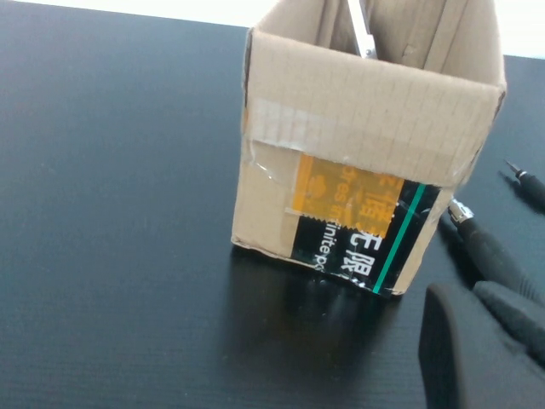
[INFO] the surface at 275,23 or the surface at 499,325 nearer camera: surface at 499,325
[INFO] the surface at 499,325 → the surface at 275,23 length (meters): 0.196
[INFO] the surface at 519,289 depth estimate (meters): 0.284
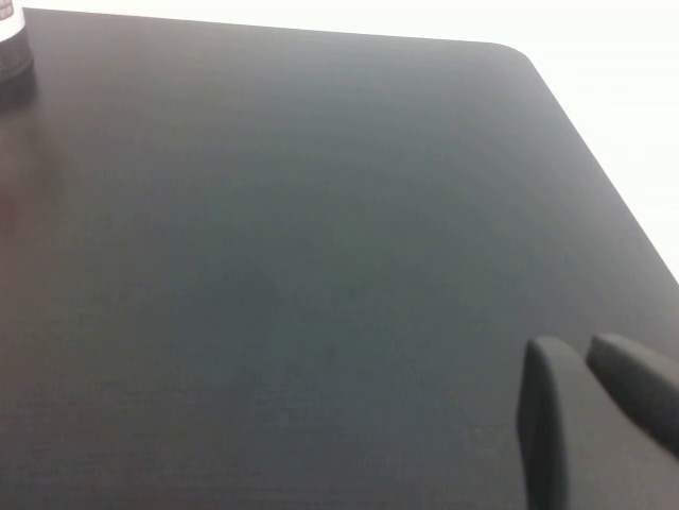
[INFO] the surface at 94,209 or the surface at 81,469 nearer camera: surface at 81,469
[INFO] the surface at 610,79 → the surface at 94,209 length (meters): 0.435
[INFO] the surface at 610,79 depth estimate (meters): 0.538
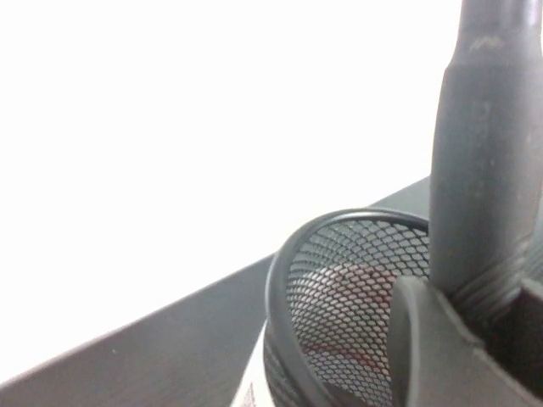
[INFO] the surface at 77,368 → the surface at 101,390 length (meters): 0.014
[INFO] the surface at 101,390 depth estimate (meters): 0.204
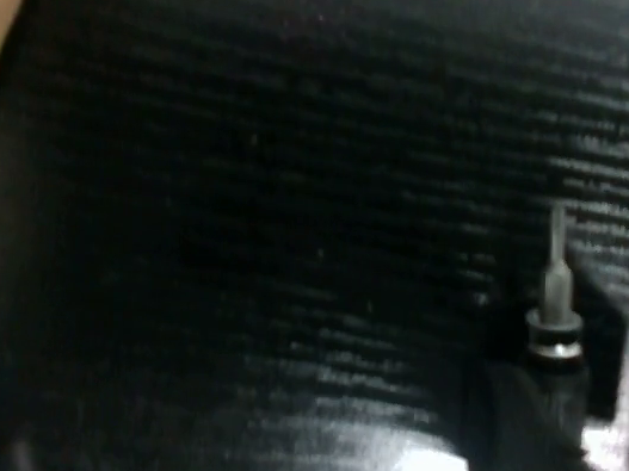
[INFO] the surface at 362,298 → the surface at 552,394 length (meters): 0.031
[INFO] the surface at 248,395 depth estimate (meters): 0.108
